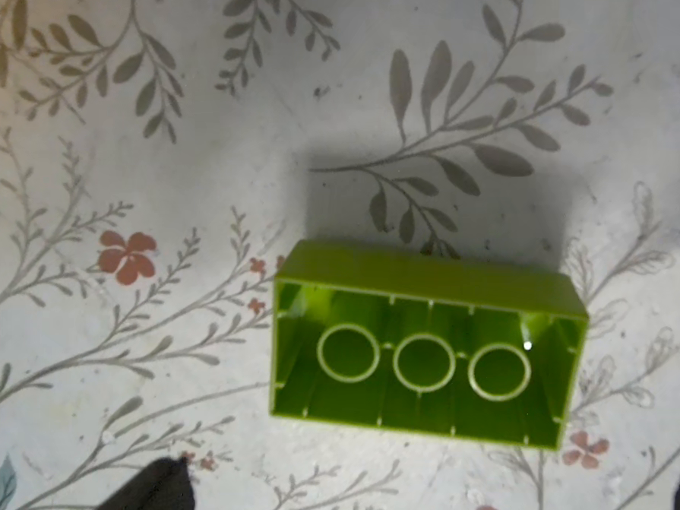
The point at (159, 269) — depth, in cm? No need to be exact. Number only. 14
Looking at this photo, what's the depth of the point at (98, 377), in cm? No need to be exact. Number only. 15
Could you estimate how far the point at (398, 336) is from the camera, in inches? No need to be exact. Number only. 4
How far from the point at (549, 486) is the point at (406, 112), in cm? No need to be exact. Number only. 11
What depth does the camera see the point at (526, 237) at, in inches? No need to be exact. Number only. 5
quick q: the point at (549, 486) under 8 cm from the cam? nope
